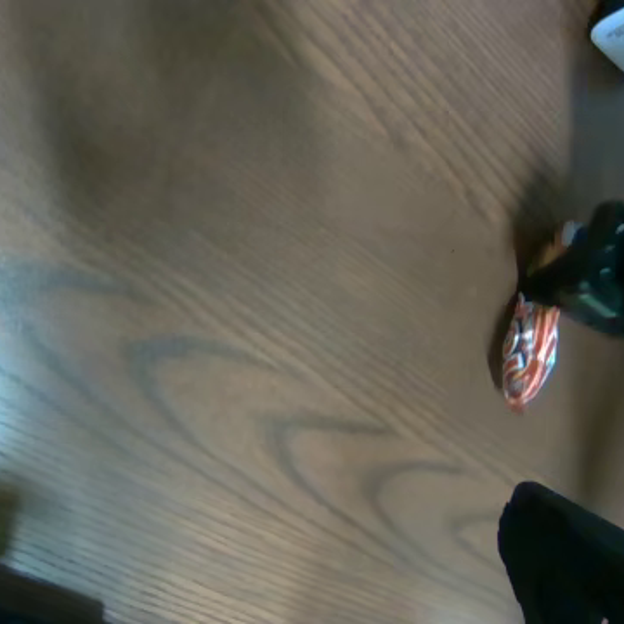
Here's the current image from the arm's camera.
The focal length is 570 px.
What distance along the pointing axis separates the jaws from the packet seen at (x=529, y=347)? Still 31.8 cm.
What's the sideways correction so the jaws line up with the packet seen at (x=529, y=347)? About 23.8 cm to the right, I think.
